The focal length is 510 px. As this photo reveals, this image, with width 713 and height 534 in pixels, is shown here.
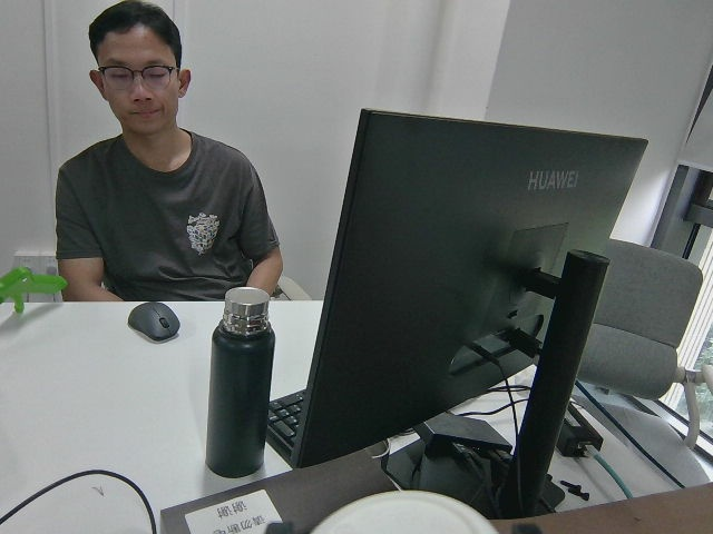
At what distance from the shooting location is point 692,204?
209.6cm

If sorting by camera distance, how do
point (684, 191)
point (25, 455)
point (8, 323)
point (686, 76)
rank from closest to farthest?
point (25, 455)
point (8, 323)
point (686, 76)
point (684, 191)

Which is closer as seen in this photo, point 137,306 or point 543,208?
point 543,208

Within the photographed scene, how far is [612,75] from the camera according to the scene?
1.782 meters

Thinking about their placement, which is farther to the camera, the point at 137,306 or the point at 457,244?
the point at 137,306

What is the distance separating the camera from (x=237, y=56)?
6.674ft

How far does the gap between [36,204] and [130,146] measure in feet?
3.675

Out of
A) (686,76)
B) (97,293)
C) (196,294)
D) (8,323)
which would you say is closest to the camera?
(8,323)

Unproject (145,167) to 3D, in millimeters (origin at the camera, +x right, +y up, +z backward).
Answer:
(-471, 217, -1142)

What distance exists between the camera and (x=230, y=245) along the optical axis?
128.5 centimetres

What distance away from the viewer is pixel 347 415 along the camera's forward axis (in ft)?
1.523

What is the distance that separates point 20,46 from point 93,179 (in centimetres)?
104.6

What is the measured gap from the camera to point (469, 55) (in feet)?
5.808

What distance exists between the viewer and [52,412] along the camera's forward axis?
67.5 cm

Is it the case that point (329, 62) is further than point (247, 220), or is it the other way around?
point (329, 62)

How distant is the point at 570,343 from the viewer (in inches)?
20.56

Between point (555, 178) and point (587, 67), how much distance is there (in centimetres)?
146.3

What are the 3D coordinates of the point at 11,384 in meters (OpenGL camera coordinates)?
(-0.482, -0.166, -0.714)

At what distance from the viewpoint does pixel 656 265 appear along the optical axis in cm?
143.5

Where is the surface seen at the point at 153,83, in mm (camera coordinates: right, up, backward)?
(-403, 358, -1013)

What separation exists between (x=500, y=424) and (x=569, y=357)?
0.967ft

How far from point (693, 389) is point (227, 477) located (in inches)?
52.25

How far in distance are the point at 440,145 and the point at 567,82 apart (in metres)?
1.583
